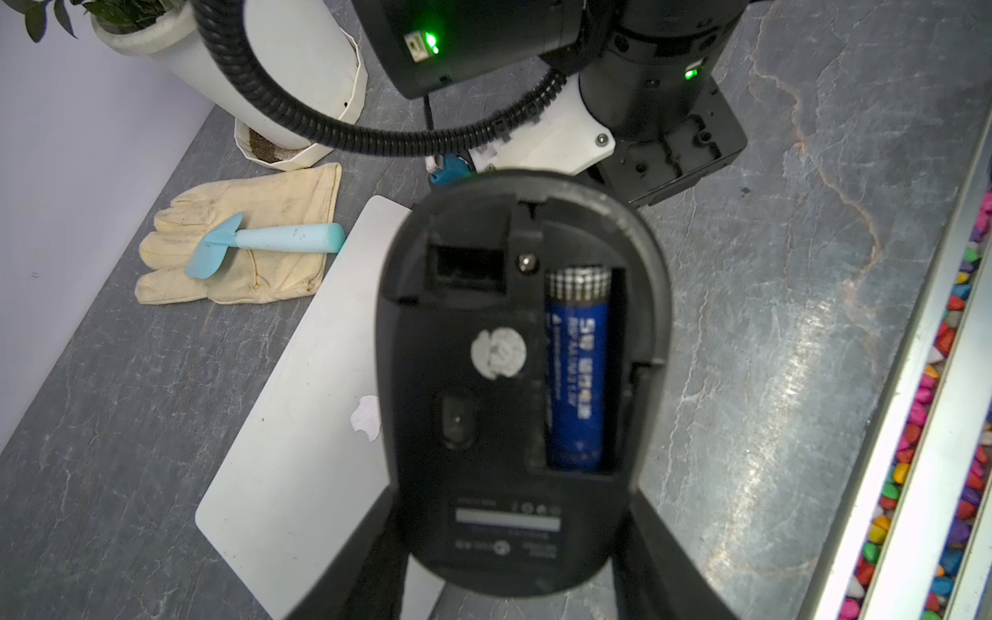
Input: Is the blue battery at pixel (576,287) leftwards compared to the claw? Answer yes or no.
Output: No.
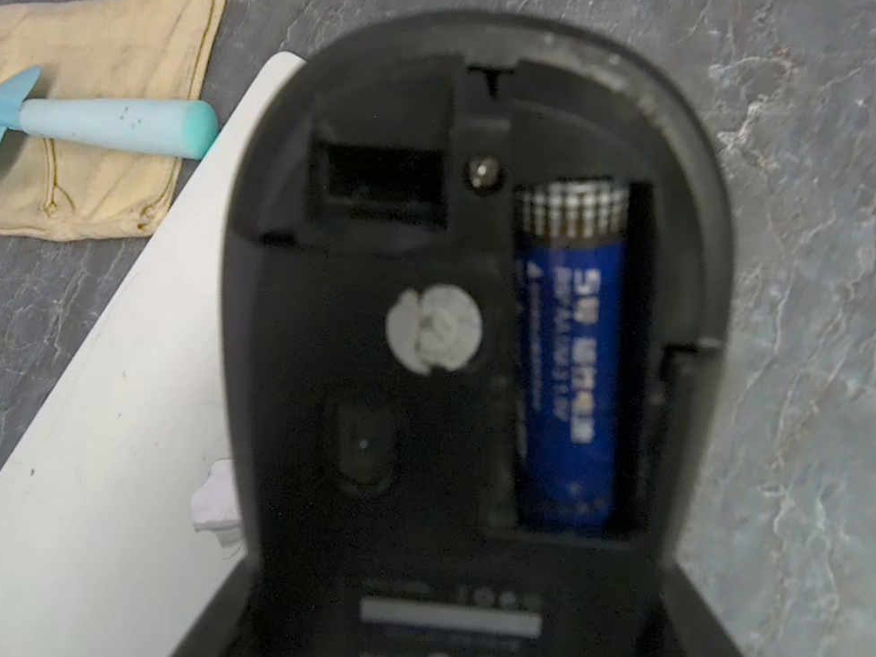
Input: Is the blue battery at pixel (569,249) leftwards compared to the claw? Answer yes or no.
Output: No.
